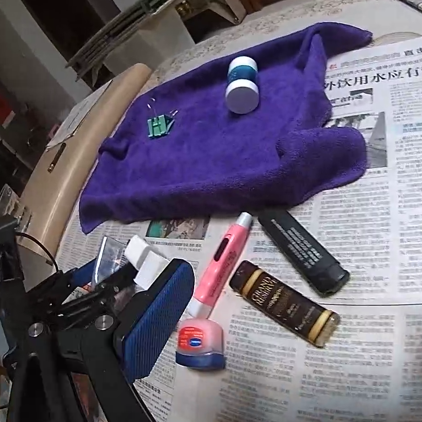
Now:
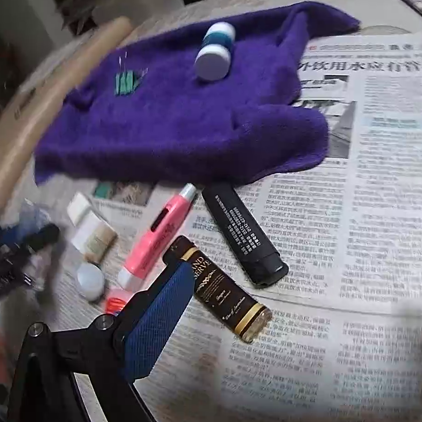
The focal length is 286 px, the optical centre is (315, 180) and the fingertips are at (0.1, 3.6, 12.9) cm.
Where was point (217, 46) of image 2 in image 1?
[244, 79]
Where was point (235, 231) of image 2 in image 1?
[296, 249]
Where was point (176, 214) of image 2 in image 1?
[236, 242]
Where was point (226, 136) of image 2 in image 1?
[273, 164]
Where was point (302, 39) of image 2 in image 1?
[322, 59]
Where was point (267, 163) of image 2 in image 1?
[314, 182]
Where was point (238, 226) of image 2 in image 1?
[298, 244]
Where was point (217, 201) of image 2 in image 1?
[273, 224]
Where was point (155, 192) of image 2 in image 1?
[211, 225]
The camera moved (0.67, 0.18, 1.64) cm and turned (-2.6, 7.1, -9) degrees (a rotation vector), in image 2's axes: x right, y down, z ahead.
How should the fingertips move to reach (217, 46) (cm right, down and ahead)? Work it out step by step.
Match in image 1: (244, 79)
Lens distortion: too large to triangulate
Estimated depth ≈ 24.5 cm
Right of the camera ≈ -9.5 cm
Down from the camera ≈ -13.1 cm
From the fingertips = (right, down, depth) - fingertips = (-9.5, -13.1, 24.5) - (0.1, 3.6, 12.9) = (-9.6, -16.7, 11.6) cm
Would closing now pinch that exact spot? no
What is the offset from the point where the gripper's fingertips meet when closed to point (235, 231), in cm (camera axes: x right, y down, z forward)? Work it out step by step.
Match in image 1: (296, 249)
Lens distortion: too large to triangulate
Estimated depth ≈ 16.1 cm
Right of the camera ≈ -4.7 cm
Down from the camera ≈ 3.0 cm
From the fingertips = (right, down, depth) - fingertips = (-4.7, 3.0, 16.1) - (0.1, 3.6, 12.9) = (-4.8, -0.6, 3.2) cm
Would closing now pinch that exact spot? no
